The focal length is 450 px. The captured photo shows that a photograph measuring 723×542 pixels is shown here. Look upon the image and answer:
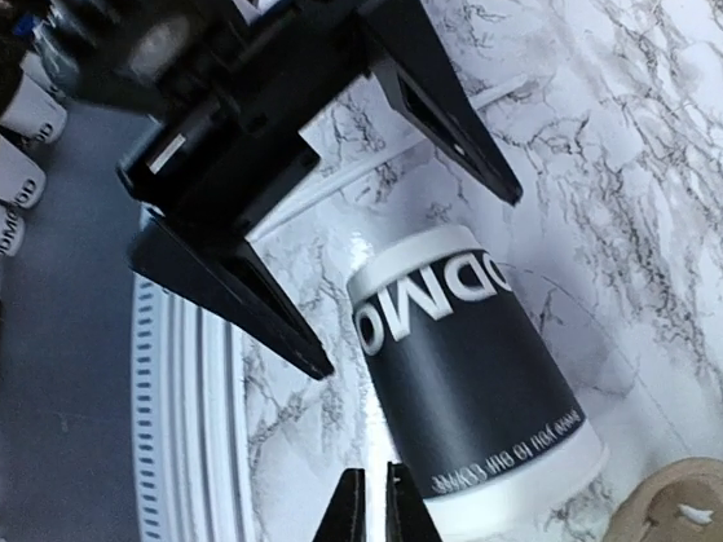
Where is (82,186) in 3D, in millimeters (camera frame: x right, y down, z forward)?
(-336, -99, 457)

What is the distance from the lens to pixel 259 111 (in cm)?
13.5

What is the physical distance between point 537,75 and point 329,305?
0.20 m

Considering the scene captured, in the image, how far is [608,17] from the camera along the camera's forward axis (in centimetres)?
24.6

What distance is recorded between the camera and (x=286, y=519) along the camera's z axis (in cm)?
25.1

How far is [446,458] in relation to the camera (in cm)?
13.7

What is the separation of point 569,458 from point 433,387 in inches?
2.13

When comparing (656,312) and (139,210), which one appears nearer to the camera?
(656,312)

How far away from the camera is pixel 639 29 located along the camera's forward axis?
23.5 centimetres

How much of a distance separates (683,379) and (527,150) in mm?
160

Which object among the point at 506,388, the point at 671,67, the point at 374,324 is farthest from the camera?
the point at 671,67

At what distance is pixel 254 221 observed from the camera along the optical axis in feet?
0.62

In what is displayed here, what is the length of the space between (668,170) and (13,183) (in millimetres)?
697

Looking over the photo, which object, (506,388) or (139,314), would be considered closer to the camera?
(506,388)

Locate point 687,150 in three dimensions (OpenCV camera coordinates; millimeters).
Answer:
(192, -70, 207)

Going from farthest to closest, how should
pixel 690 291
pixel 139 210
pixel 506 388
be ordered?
pixel 139 210
pixel 690 291
pixel 506 388

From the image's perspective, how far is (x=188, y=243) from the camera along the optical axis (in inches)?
5.37

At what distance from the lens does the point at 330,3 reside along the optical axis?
124 millimetres

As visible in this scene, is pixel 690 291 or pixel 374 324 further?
pixel 690 291

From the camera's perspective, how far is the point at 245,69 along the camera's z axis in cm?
12.8

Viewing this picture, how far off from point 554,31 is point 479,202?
0.14m

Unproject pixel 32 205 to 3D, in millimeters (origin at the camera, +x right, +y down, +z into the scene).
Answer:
(-468, -90, 512)

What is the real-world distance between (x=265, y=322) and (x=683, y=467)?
17.9cm
